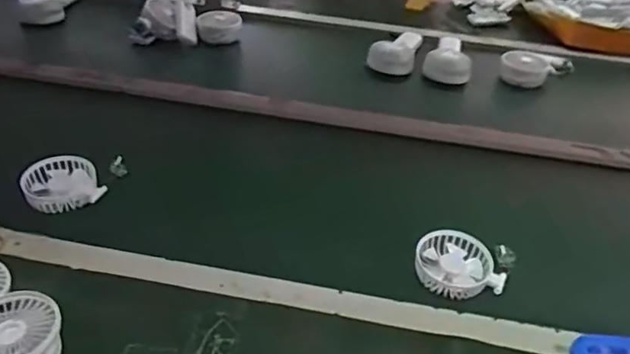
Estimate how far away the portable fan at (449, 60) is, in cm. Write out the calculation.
Edges: (422, 64), (471, 64)
Real span: about 9.6 cm
Span in pixels = 471 - 422 = 49 px
Focal length: about 570 px
Depth = focal length * real span / span in pixels = 570 * 9.6 / 49 = 111.7 cm
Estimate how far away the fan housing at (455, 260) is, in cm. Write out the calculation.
Edges: (416, 273), (506, 273)
Real span: about 10.9 cm
Span in pixels = 506 - 416 = 90 px
Depth = focal length * real span / span in pixels = 570 * 10.9 / 90 = 69.0 cm
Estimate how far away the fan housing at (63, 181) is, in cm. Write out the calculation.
Edges: (20, 187), (108, 187)
Real span: about 11.7 cm
Span in pixels = 108 - 20 = 88 px
Depth = focal length * real span / span in pixels = 570 * 11.7 / 88 = 75.8 cm
